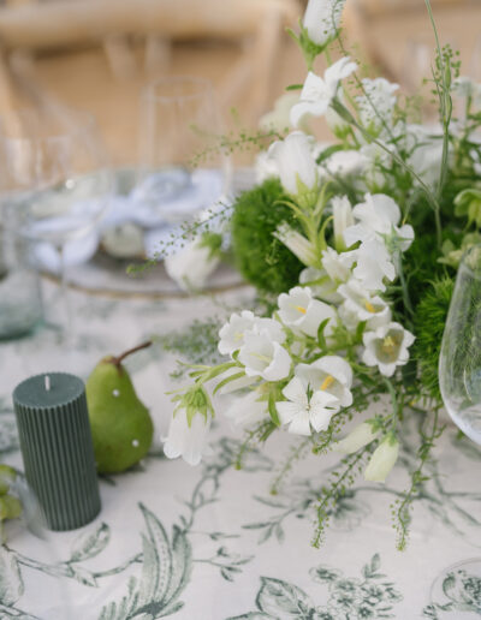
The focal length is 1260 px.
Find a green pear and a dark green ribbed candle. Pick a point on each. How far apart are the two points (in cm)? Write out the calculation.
Green pear: at (117, 416), depth ≈ 93.9 cm
Dark green ribbed candle: at (58, 448), depth ≈ 87.8 cm
Difference across the image ≈ 3.9 cm
Depth difference = 93.9 - 87.8 = 6.1 cm
Distance = √(difference across the image² + depth difference²) = √(3.9² + 6.1²) = 7.2 cm
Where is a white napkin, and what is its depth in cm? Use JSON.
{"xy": [142, 213], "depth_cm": 127.2}
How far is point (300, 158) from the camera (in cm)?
86.1
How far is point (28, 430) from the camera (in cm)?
87.6
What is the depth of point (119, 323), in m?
1.175
